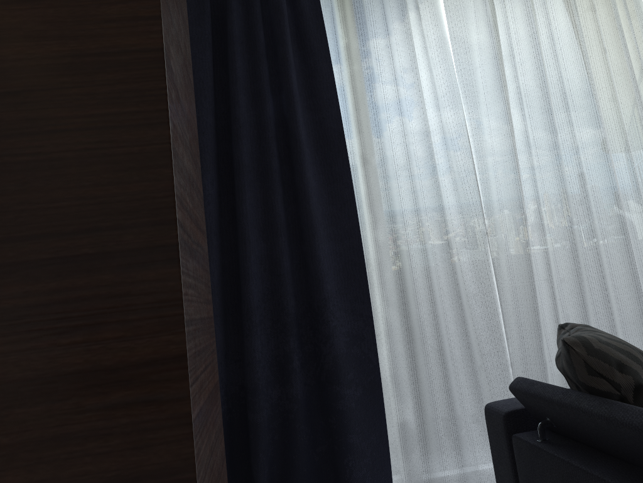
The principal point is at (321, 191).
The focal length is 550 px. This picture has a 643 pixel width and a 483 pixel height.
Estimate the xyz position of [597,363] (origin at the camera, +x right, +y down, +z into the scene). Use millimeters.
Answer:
(689, 428, 1384)

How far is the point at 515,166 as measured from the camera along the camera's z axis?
2582 mm

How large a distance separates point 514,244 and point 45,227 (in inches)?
88.4

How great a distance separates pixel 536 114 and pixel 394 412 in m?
1.56

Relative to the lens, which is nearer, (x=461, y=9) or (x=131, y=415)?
(x=131, y=415)

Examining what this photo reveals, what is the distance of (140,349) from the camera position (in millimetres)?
699

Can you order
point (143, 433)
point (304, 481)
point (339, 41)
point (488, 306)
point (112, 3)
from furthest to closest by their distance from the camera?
point (339, 41)
point (488, 306)
point (304, 481)
point (112, 3)
point (143, 433)

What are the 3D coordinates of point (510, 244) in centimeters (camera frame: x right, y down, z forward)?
(88, 24, 259)

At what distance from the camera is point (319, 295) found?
7.64 feet

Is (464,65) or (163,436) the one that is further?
(464,65)

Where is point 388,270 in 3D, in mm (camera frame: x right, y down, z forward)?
(299, 349, 2483)

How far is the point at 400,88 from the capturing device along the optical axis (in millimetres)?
2662

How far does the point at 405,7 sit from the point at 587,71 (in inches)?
37.7

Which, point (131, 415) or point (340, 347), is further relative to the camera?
point (340, 347)

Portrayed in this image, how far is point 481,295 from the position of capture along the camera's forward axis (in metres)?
2.50

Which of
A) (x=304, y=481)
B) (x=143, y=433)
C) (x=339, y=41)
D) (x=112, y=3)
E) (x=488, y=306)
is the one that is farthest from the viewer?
(x=339, y=41)

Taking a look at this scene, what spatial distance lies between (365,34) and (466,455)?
193cm

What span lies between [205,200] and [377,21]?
4.08 feet

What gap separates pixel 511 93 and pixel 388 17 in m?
0.72

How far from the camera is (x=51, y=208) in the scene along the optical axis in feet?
2.37

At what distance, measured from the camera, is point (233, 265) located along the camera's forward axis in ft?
7.84

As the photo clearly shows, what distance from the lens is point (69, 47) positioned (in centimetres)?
77

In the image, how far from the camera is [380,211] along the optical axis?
253cm
